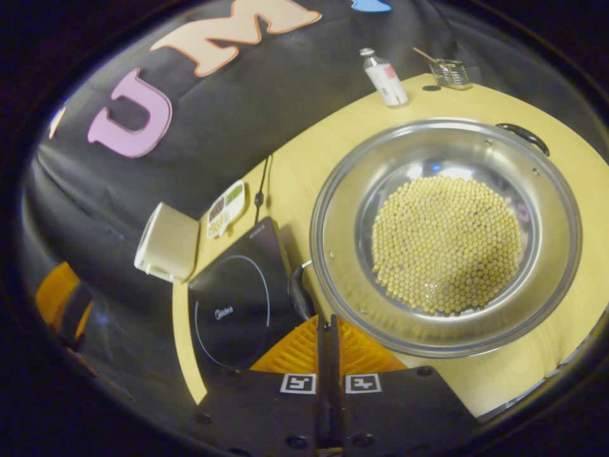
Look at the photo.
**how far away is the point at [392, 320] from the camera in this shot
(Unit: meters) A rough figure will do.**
0.16 meters

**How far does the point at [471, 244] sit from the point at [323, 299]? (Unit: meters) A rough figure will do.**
0.19 meters

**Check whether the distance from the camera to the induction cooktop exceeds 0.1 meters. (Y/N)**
Y

